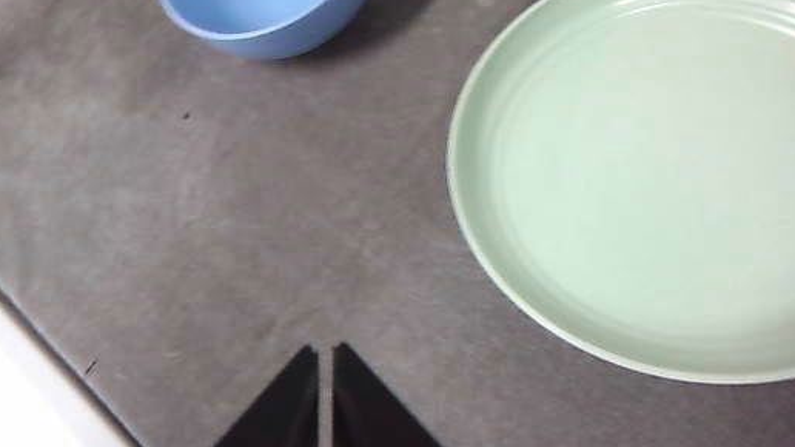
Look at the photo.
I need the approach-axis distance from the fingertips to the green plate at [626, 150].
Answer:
20.5 cm
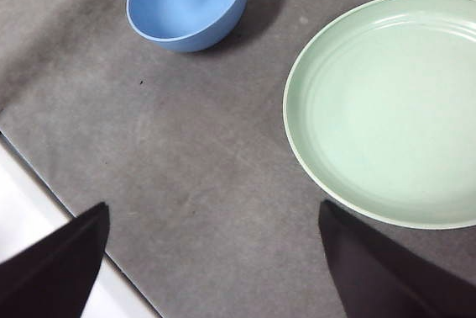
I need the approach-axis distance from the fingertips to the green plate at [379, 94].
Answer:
20.8 cm
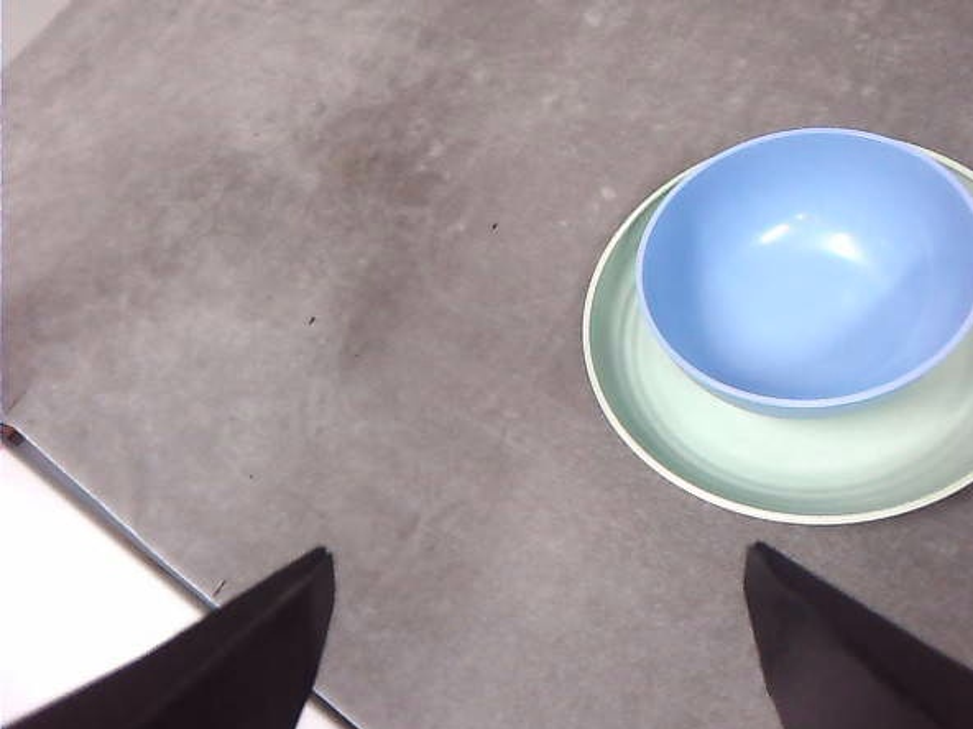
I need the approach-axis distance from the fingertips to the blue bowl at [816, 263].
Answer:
26.3 cm
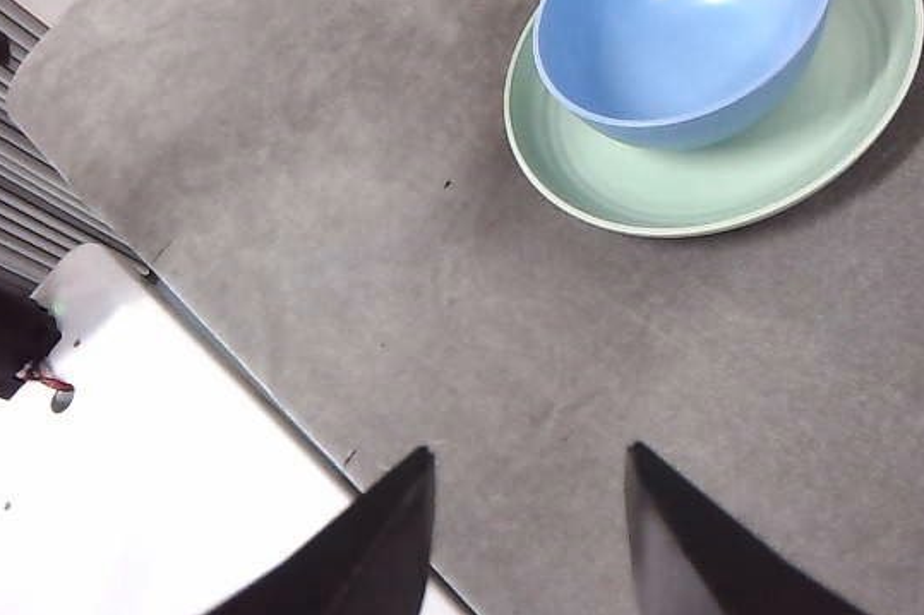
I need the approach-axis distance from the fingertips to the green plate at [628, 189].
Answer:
27.1 cm
